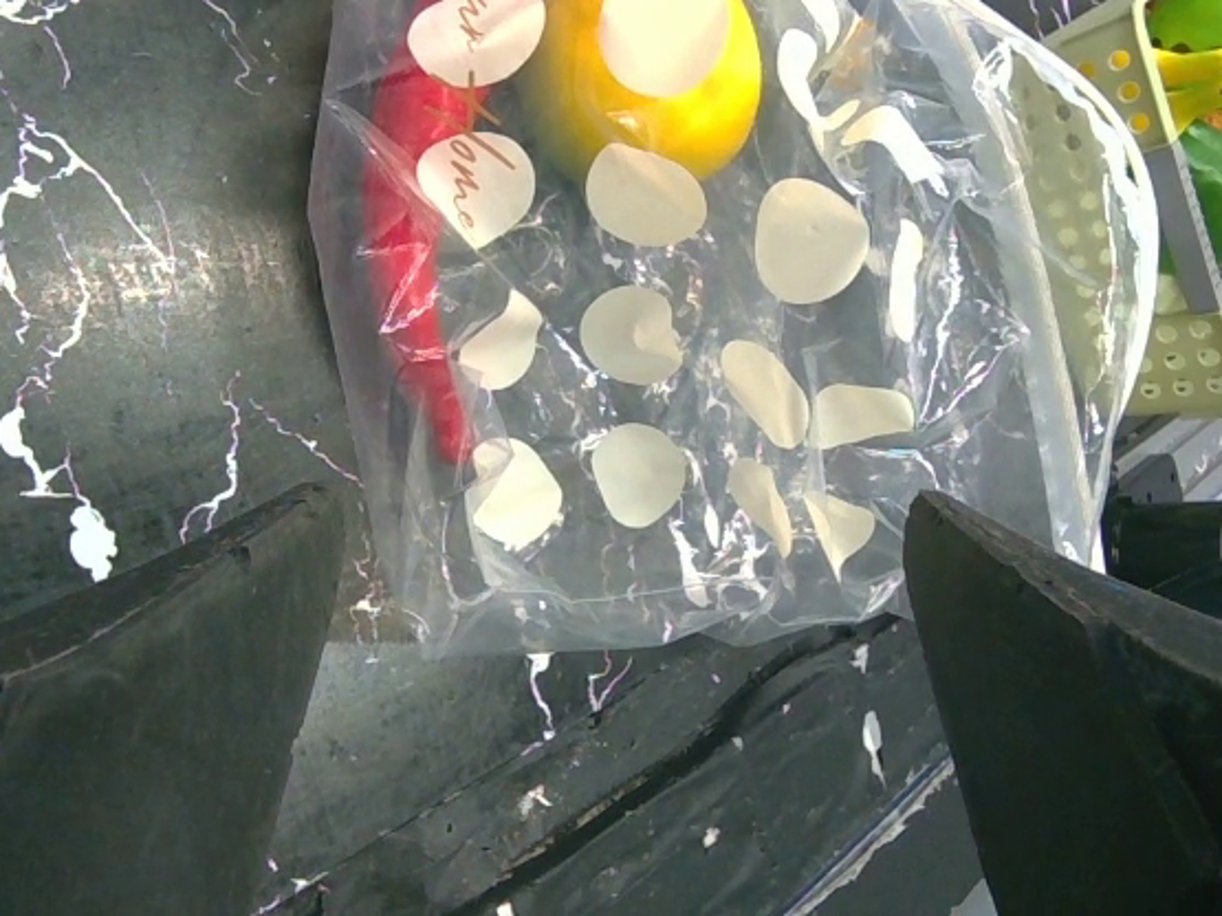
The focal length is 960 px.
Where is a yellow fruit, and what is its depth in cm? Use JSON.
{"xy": [674, 36], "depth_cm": 20.4}
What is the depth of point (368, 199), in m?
0.201
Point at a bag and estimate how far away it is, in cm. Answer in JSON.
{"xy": [732, 212], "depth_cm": 22.5}
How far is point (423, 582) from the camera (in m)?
0.212
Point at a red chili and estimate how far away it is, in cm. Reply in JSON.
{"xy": [428, 111], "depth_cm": 20.4}
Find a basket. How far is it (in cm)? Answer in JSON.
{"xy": [1212, 375], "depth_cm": 44.7}
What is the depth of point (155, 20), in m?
0.217
